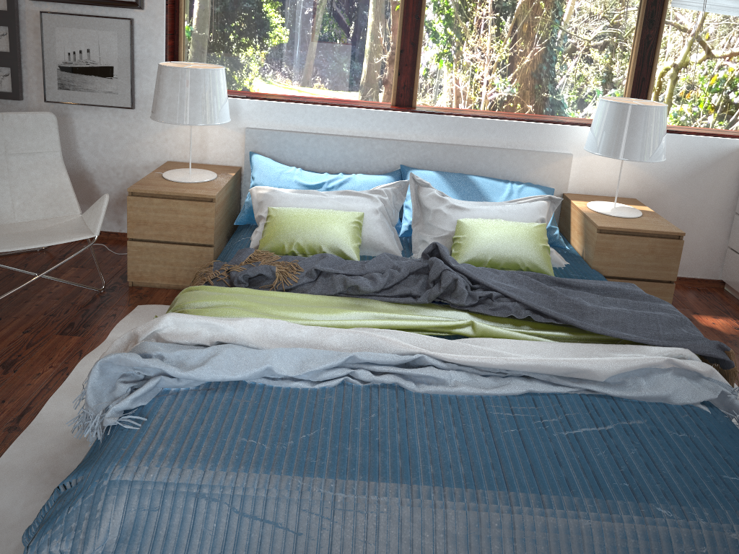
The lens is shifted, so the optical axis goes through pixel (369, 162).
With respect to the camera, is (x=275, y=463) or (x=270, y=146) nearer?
(x=275, y=463)

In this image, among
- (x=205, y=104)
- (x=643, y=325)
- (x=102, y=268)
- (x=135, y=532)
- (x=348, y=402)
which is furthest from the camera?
(x=102, y=268)

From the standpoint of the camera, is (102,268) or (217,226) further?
(102,268)

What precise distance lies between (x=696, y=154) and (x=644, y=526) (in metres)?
2.62

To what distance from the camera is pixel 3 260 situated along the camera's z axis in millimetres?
3354

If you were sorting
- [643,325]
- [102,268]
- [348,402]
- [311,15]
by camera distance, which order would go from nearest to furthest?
[348,402] → [643,325] → [102,268] → [311,15]

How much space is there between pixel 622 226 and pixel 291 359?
1880 mm

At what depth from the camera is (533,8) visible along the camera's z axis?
3580 mm

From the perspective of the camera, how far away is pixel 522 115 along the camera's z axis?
3712 millimetres

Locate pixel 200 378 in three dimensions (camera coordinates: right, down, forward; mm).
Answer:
(-487, 621, 1814)

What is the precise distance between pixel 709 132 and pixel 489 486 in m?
2.85

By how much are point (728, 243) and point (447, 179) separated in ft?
5.75

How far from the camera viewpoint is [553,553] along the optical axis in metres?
1.44

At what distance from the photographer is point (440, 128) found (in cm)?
360

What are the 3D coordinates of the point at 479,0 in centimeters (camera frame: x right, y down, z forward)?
(62, -92, 357)

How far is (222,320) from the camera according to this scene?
2.05 metres

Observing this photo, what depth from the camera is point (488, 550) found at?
4.73ft

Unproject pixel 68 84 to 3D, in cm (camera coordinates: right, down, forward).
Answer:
(-169, -44, 353)

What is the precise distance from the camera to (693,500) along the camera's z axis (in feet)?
5.14

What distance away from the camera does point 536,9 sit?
11.8ft

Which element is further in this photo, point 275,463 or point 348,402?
point 348,402

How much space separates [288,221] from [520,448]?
152 centimetres

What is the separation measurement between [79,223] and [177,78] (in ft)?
2.84
